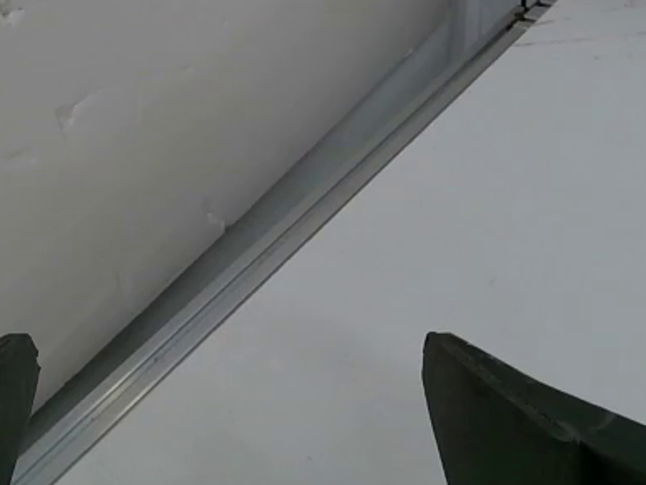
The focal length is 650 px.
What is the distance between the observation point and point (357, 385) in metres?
0.317

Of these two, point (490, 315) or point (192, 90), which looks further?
point (192, 90)

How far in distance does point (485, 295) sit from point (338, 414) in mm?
103

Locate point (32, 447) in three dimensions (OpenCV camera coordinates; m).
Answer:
(-0.153, 0.108, 0.324)

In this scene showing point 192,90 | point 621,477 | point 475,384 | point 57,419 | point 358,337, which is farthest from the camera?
point 192,90

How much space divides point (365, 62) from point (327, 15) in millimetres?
72

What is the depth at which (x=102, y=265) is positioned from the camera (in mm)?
383

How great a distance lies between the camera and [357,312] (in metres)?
0.350

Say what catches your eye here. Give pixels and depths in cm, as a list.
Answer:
- aluminium rail (262, 259): 39.4 cm

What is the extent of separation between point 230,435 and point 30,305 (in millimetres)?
140

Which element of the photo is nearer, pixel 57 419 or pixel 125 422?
pixel 125 422

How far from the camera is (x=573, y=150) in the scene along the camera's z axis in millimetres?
428

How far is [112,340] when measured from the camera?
16.18 inches

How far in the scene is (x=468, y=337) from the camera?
33.3 centimetres

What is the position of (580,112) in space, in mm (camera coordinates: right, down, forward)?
(169, -85, 457)

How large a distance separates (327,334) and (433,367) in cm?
19.9

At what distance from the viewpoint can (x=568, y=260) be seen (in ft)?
1.190

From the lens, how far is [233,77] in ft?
1.373
